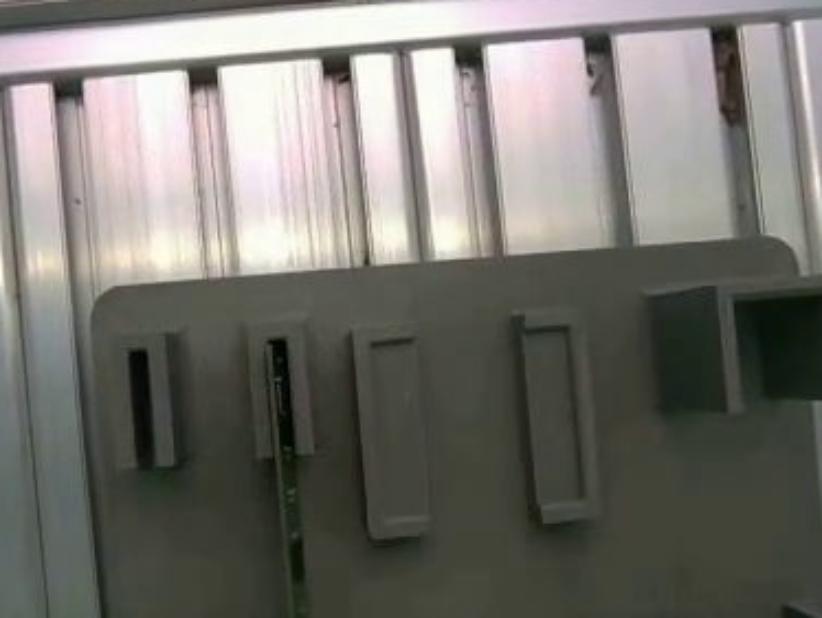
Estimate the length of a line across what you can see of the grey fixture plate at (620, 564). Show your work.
Physical span ≈ 20.8 cm
Edges: (103, 579), (820, 525)
Apparent span = √((820 - 103)² + (579 - 525)²) = 719 px
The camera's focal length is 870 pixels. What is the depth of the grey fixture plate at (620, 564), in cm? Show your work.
Distance = focal length × physical span / apparent span = 870 × 20.8 / 719 = 25.2 cm
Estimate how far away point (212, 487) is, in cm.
24.5
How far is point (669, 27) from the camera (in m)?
0.265
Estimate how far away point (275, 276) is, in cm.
24.9
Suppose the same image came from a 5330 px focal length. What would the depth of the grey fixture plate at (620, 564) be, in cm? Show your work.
Distance = focal length × physical span / apparent span = 5330 × 20.8 / 719 = 154.2 cm
